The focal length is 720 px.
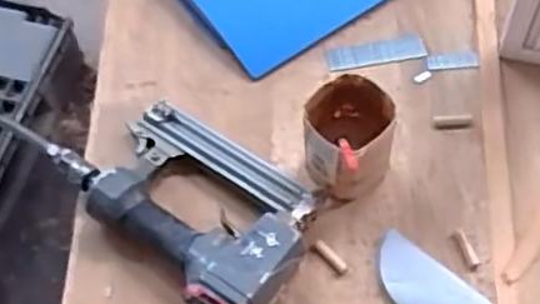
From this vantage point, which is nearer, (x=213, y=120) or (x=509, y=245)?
(x=509, y=245)

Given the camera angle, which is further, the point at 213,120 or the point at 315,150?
the point at 213,120

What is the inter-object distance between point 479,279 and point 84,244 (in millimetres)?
372

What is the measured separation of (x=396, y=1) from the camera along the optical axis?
2.681 feet

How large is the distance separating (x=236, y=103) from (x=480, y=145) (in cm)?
25.2

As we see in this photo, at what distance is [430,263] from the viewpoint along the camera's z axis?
64.9 cm

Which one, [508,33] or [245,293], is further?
[508,33]

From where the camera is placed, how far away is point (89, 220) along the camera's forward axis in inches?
27.78

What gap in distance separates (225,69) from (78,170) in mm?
193

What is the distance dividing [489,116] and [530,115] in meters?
0.044

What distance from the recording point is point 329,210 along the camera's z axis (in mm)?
690

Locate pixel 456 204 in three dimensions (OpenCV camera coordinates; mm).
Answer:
(181, 51, 687)

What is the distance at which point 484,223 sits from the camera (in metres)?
0.674

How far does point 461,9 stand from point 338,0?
14.7cm

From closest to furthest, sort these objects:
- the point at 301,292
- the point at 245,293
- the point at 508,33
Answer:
1. the point at 245,293
2. the point at 301,292
3. the point at 508,33

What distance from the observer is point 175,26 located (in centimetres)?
81.6

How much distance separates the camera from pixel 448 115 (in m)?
0.734

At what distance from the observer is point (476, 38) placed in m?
0.773

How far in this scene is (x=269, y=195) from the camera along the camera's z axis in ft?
2.218

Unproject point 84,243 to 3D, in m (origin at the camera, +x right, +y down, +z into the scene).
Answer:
(-0.176, 0.087, 0.701)

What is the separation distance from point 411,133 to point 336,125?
7.8 centimetres

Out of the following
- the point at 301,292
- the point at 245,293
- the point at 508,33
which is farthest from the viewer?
the point at 508,33

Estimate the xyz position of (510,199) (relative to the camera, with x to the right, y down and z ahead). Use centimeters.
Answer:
(23.3, 4.6, 68.5)
